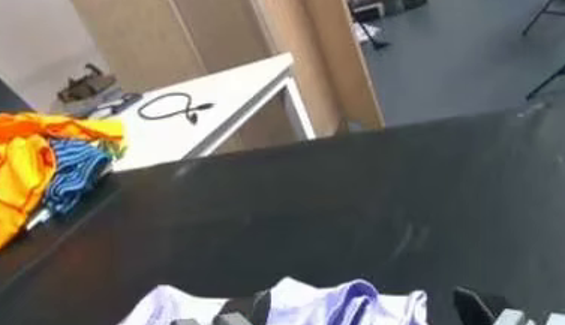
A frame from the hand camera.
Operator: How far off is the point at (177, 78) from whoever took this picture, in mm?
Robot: about 2578 millimeters
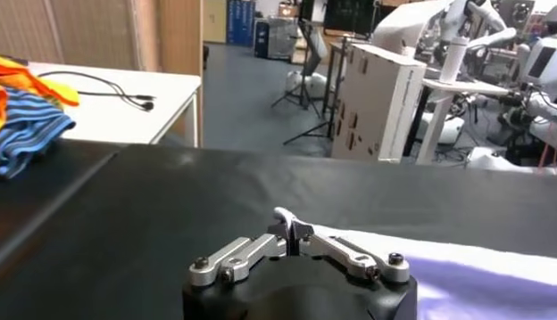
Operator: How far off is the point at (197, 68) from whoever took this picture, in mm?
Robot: about 1873 millimeters
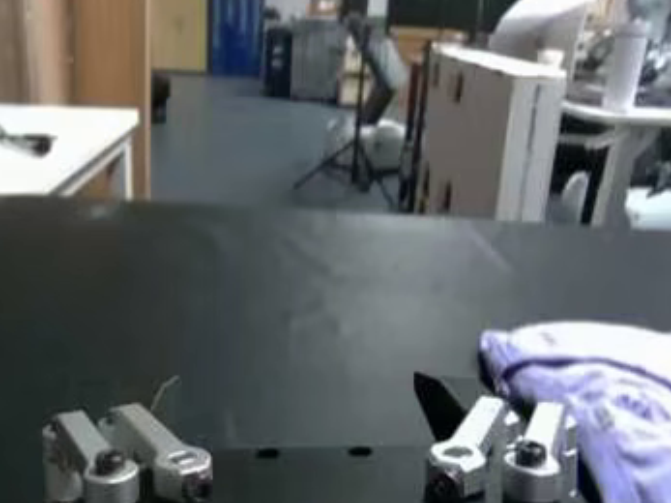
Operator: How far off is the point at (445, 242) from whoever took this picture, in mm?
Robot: about 632 millimeters
